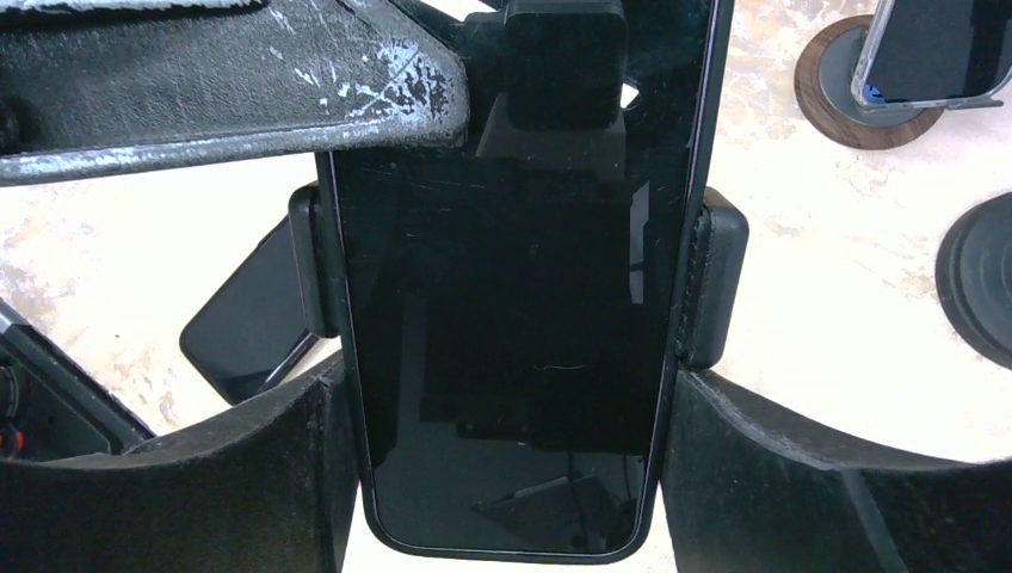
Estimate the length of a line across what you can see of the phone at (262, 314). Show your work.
Physical span ≈ 7.6 cm
Edges: (226, 282), (306, 353)
Apparent span = √((306 − 226)² + (353 − 282)²) = 107 px
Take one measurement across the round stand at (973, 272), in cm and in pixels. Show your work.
Physical span ≈ 8.5 cm
Edges: (973, 208), (973, 349)
Apparent span = 349 − 208 = 141 px
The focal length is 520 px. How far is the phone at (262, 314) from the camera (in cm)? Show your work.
Distance = focal length × physical span / apparent span = 520 × 7.6 / 107 = 36.9 cm
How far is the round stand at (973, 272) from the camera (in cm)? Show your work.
Distance = focal length × physical span / apparent span = 520 × 8.5 / 141 = 31.3 cm
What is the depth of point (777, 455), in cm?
7.1
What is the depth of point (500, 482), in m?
0.126
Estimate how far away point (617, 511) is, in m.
0.126
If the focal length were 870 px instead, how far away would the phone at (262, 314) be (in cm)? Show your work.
Distance = focal length × physical span / apparent span = 870 × 7.6 / 107 = 61.8 cm
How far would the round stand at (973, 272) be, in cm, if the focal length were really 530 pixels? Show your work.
Distance = focal length × physical span / apparent span = 530 × 8.5 / 141 = 32.0 cm
